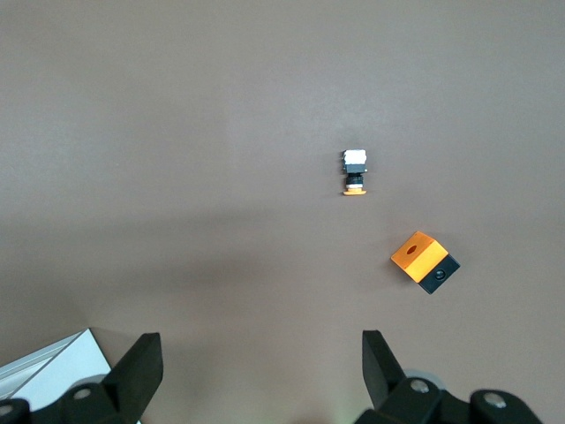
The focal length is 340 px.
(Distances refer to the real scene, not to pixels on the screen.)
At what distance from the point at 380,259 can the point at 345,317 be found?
0.13 meters

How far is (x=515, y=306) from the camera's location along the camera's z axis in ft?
2.14

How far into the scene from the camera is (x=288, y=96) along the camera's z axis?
0.58 metres

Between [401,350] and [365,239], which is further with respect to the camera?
[401,350]

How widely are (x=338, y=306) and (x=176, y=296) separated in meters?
0.31

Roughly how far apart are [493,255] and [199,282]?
21.69 inches

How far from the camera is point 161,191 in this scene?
0.60 m

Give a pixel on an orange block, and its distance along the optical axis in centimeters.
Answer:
[425, 262], 55.7 centimeters

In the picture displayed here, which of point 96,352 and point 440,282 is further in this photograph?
point 96,352

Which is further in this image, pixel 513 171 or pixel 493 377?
pixel 493 377

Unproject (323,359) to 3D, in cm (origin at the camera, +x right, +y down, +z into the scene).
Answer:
(7.6, 28.7, 66.7)

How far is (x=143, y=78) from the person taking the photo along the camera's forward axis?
57.3 cm

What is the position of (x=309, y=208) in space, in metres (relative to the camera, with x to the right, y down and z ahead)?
(0.044, -0.008, 0.615)

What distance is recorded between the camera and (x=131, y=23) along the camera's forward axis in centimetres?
55.7

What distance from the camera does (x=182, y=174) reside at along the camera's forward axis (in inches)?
23.67

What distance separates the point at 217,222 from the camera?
0.62 meters

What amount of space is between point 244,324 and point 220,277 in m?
0.10

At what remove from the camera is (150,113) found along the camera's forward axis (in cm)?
58.3
